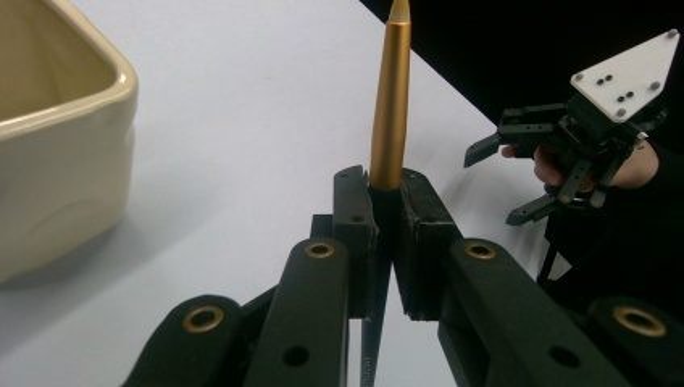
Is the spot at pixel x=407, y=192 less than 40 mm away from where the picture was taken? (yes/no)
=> No
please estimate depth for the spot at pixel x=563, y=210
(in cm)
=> 29.9 cm
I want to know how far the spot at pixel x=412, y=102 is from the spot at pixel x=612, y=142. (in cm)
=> 22.9 cm
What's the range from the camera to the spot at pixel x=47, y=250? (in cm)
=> 16.8 cm
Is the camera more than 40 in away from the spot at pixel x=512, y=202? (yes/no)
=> No
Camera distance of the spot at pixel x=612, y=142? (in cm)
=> 29.6 cm
